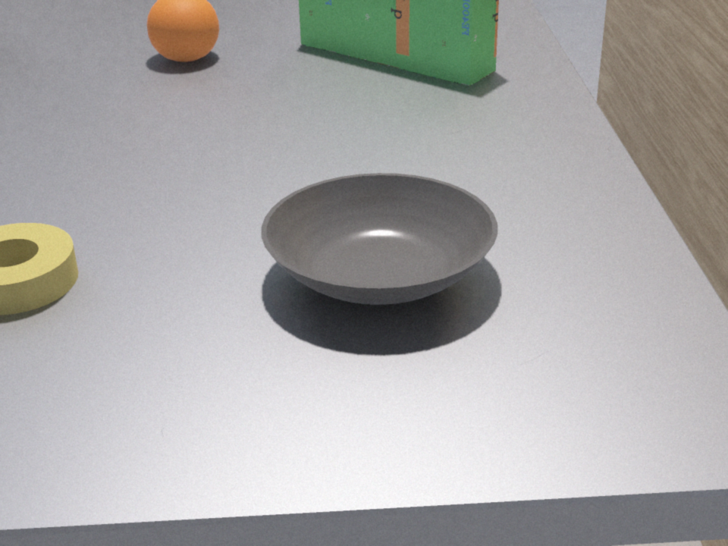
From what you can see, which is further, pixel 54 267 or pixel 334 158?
pixel 334 158

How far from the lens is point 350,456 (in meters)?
0.48

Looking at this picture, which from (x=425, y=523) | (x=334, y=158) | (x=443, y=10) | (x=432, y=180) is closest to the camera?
(x=425, y=523)

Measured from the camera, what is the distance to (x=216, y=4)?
1.05 meters

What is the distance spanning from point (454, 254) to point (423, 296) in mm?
58

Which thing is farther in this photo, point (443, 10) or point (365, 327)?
point (443, 10)

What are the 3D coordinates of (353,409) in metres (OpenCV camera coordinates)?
(-0.005, 0.065, 0.509)

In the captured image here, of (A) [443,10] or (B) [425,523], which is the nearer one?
(B) [425,523]

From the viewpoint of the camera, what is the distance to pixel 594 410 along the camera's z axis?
504mm

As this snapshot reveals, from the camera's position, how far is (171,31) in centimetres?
88.0

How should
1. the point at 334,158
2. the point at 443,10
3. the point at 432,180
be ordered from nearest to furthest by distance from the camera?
the point at 432,180, the point at 334,158, the point at 443,10

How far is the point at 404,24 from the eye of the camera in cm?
86.7

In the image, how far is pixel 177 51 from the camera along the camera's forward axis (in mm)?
891

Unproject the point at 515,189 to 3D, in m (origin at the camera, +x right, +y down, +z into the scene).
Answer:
(0.099, -0.054, 0.699)

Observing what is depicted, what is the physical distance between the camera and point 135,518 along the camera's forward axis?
0.45 metres

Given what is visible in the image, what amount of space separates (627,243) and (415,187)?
131 millimetres

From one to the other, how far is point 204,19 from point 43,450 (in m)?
0.49

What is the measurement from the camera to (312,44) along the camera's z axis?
3.079 feet

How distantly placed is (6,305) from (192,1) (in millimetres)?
393

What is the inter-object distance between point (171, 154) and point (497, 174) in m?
0.23

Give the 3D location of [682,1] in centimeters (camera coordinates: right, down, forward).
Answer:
(40.9, -34.9, 137.5)

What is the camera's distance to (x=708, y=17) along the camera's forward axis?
1285 mm

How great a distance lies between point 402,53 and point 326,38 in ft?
0.27
